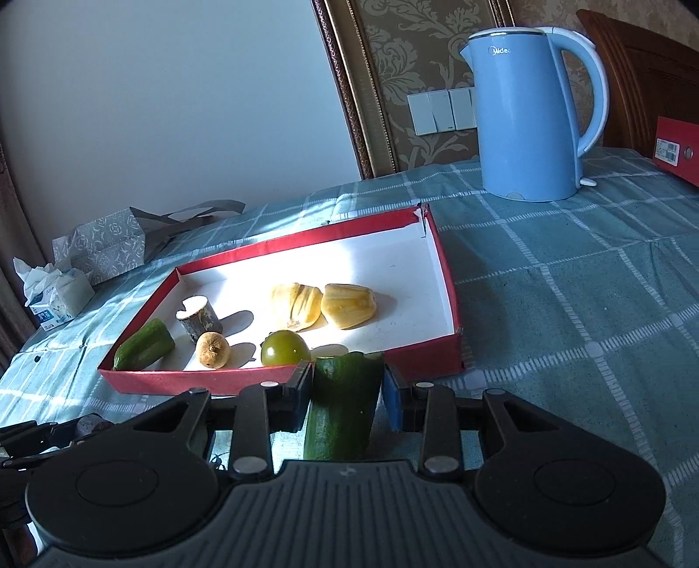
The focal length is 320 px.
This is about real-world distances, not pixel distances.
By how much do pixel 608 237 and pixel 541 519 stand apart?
33.6 centimetres

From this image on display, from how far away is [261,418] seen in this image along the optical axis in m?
0.074

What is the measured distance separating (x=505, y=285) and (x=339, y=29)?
57.6 cm

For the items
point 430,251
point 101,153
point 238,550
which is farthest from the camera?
point 101,153

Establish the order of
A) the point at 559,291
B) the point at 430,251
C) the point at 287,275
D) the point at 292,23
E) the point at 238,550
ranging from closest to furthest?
1. the point at 238,550
2. the point at 559,291
3. the point at 430,251
4. the point at 287,275
5. the point at 292,23

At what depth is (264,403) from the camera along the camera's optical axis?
83mm

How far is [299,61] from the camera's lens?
1.849ft

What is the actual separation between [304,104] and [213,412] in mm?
687

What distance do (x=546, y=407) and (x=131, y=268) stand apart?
25.34 inches

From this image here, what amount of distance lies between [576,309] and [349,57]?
0.589 metres

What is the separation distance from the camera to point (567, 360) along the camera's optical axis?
16.8cm

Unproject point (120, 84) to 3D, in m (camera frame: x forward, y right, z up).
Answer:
(0.588, -0.609, 0.552)

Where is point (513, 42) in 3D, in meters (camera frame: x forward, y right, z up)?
(0.266, 0.200, 0.296)

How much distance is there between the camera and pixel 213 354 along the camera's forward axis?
0.764ft

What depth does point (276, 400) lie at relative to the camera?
96 millimetres

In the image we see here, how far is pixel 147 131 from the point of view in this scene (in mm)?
660

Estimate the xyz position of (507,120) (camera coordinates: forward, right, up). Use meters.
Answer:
(0.334, 0.202, 0.213)

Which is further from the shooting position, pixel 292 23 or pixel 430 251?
pixel 292 23

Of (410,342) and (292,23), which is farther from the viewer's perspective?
(292,23)

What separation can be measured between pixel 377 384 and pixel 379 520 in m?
0.086

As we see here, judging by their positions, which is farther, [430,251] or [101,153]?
[101,153]

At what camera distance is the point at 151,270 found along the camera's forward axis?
20.19 inches

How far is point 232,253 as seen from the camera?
0.368 m
